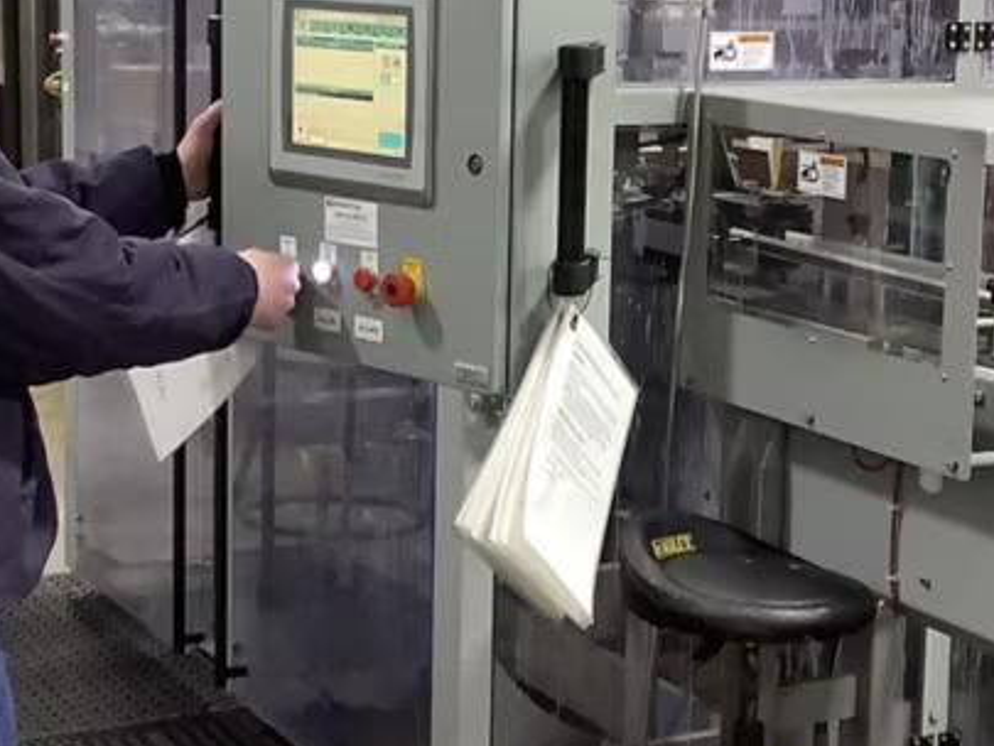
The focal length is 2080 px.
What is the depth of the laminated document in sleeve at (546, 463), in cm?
216.0
